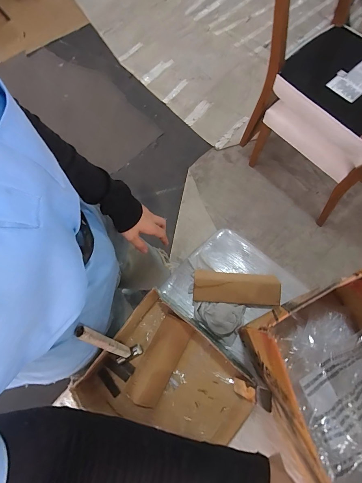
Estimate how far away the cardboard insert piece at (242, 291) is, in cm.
54.9
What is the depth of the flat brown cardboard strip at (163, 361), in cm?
49.8
